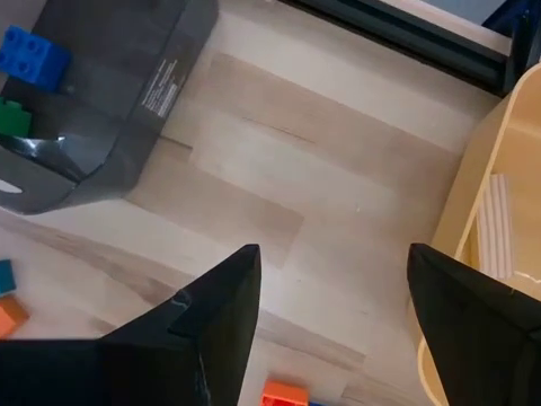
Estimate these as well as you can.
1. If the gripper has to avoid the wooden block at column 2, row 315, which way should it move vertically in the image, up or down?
up
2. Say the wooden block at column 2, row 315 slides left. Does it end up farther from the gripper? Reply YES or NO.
YES
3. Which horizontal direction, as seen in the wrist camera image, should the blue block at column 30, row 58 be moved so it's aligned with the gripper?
right
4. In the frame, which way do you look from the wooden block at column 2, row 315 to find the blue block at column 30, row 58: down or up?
up
